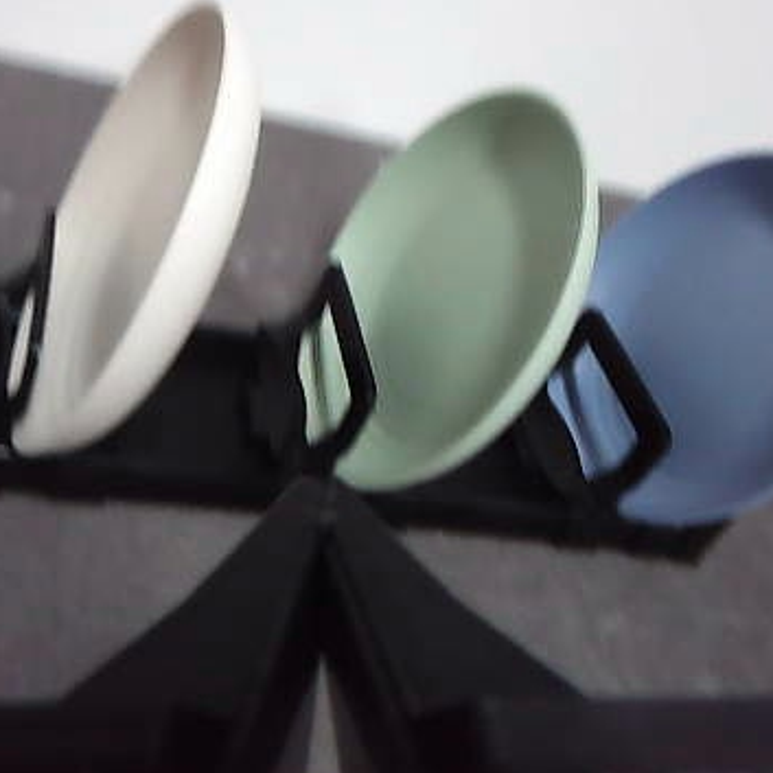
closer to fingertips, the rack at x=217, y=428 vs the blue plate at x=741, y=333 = the rack
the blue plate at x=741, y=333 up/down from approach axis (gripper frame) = 117 mm down
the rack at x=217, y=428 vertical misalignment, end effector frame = 151 mm down
